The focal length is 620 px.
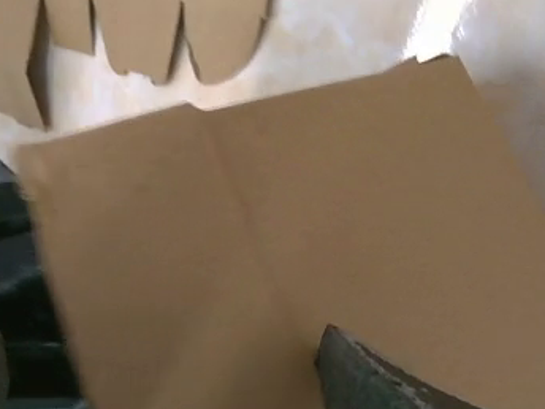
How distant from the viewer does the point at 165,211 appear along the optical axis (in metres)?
0.15

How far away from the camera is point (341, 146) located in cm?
17.8

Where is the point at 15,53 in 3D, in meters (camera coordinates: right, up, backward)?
(-0.181, 0.107, -0.426)

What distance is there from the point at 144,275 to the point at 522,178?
125 mm

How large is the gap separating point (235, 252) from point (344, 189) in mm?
38

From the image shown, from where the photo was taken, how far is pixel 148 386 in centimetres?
13.4

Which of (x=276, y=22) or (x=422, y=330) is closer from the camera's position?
(x=422, y=330)

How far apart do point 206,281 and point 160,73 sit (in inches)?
8.83

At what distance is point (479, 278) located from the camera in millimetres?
183

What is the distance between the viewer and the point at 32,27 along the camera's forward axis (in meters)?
0.41

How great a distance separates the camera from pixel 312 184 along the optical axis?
0.17m

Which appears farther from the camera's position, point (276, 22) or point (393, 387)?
point (276, 22)

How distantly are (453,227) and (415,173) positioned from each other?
19 millimetres

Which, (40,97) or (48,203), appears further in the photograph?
(40,97)

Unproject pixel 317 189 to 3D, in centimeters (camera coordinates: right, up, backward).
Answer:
(1.1, 0.4, -17.0)

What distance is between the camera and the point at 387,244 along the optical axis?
173 mm

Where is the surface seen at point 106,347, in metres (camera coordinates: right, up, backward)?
(-0.037, -0.032, -0.133)

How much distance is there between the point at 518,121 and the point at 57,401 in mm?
186

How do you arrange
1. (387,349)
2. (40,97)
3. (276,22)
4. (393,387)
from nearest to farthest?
(393,387)
(387,349)
(276,22)
(40,97)

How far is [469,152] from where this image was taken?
0.20 metres

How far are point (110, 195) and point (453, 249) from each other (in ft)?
0.32

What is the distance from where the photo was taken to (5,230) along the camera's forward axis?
17.9cm

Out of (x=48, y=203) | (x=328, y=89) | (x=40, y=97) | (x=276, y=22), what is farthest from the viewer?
(x=40, y=97)
